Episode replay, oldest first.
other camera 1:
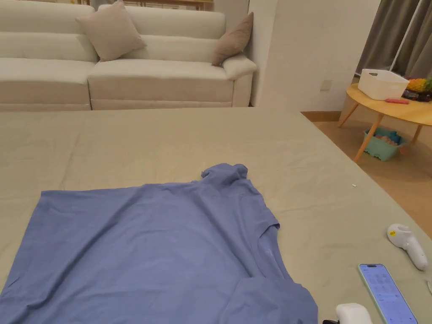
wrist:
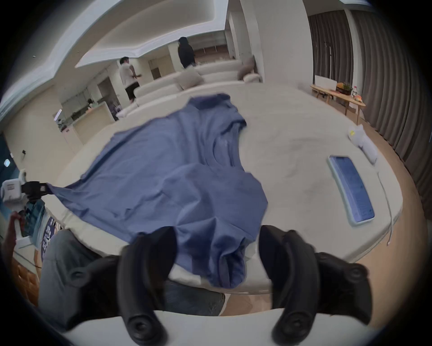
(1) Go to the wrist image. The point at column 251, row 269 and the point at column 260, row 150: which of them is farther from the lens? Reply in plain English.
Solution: Of the point at column 251, row 269 and the point at column 260, row 150, the more remote from the camera is the point at column 260, row 150.
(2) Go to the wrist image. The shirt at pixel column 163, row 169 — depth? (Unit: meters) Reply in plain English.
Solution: From the lens, the shirt at pixel column 163, row 169 is about 0.247 meters away.
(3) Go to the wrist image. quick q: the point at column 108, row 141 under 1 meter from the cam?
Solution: yes
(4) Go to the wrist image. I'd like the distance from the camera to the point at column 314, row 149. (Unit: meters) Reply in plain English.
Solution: The depth at the point at column 314, row 149 is 0.215 meters.
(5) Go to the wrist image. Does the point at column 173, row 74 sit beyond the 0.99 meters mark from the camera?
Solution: yes
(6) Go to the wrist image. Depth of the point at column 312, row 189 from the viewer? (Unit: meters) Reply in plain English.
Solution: Measured from the camera, the point at column 312, row 189 is 0.162 meters away.
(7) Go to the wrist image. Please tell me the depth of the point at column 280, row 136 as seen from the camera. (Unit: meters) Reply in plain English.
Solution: The distance from the camera to the point at column 280, row 136 is 0.261 meters.
